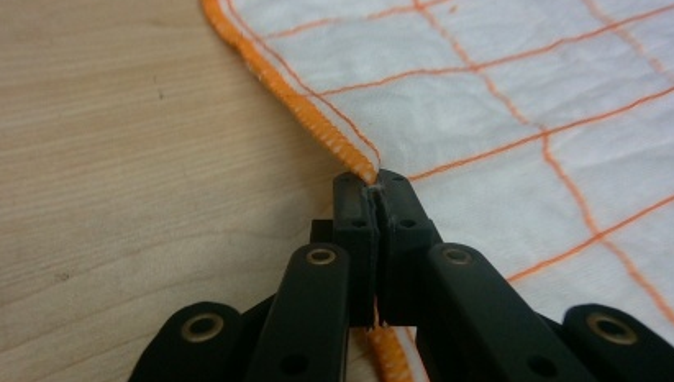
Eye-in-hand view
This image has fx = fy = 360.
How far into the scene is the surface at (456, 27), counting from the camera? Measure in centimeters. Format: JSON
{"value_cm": 17}

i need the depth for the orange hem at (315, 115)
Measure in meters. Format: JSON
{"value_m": 0.12}

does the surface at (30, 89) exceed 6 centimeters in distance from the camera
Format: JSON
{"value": true}

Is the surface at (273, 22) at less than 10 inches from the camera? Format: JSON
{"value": true}

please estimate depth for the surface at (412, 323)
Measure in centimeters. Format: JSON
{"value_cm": 8}

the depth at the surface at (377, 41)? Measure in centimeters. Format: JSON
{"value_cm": 16}

